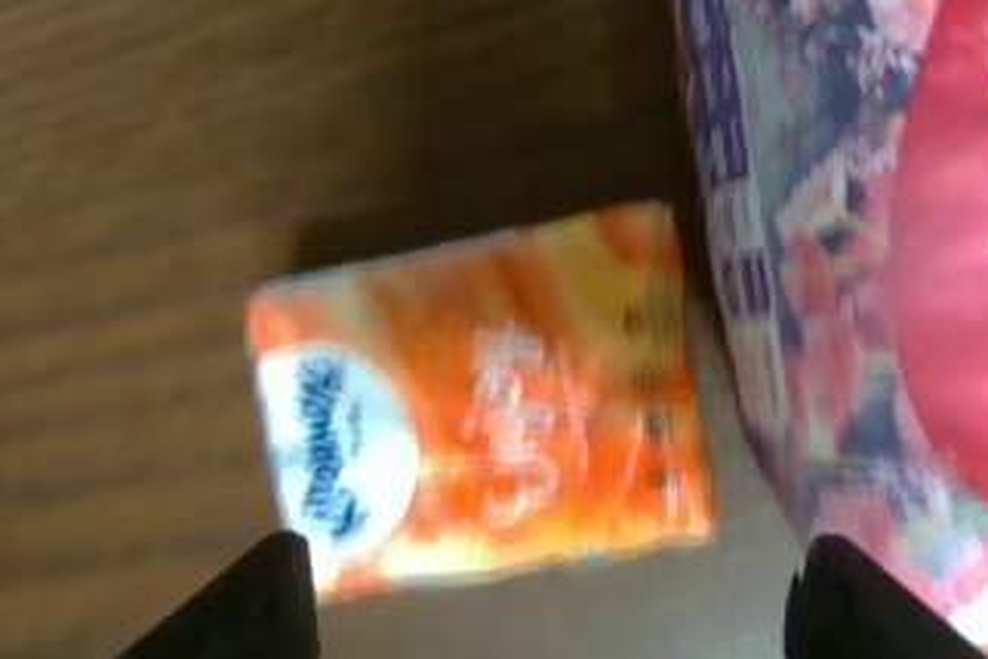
forward reach from the gripper tips to the orange packet (centimeters) = 6
